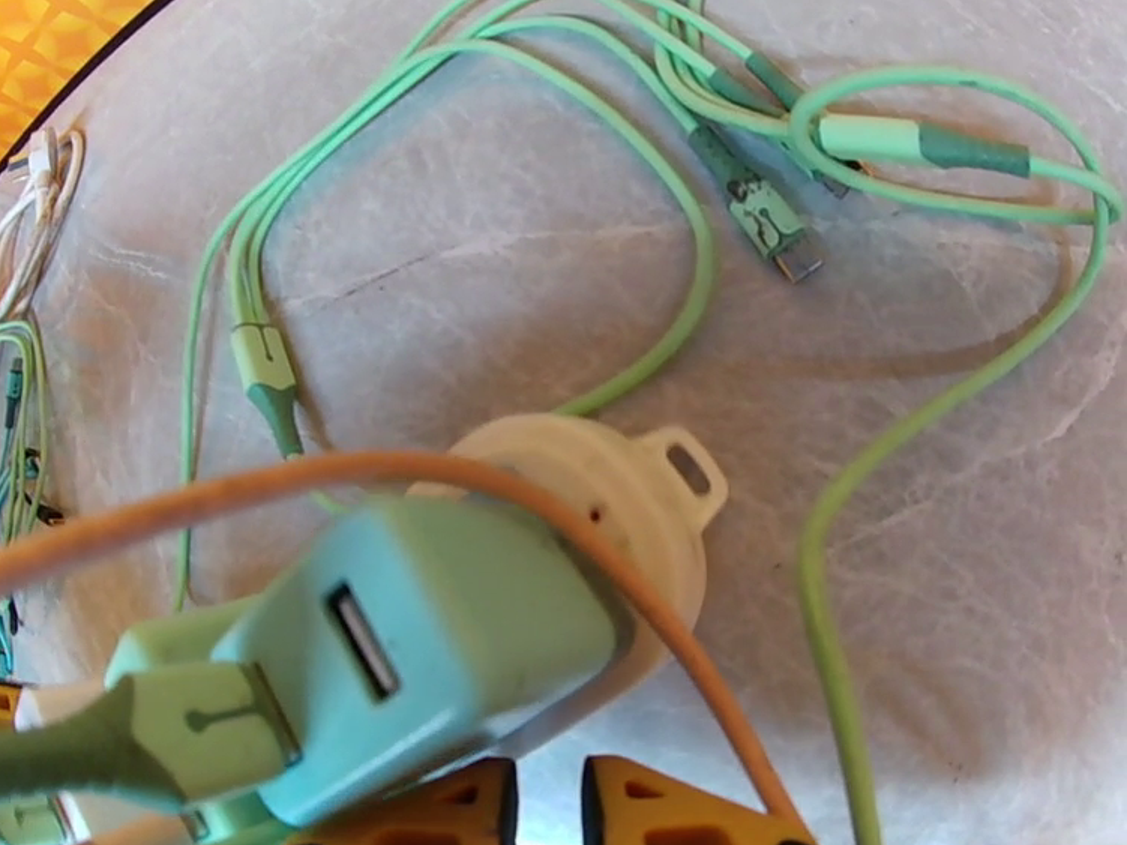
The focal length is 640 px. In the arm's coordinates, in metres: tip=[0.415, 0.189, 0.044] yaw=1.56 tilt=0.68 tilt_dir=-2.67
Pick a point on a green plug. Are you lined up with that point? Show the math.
Green plug: pixel (437, 626)
Where the gripper would land if it went straight down: (621, 700)
Gap right in the image ≈ -0.001 m
Gap up in the image ≈ 0.027 m
Image right, in the arm's axes = (cos(yaw), sin(yaw)) = (cos(1.56), sin(1.56)) = (0.011, 1.000)
Image up, in the arm's axes = (-sin(yaw), cos(yaw)) = (-1.000, 0.011)
Move = gap right × image right + gap up × image up = -0.001 × (0.011, 1.000) + 0.027 × (-1.000, 0.011) = (-0.027, -0.001) m
Goal = tip + move = (0.415, 0.189) + (-0.027, -0.001) = (0.388, 0.188) m
Distance to move = √((-0.027)² + (-0.001)²) = 0.027 m
Lined up (within 0.02 m)? 0.027 ≥ 0.02, so no
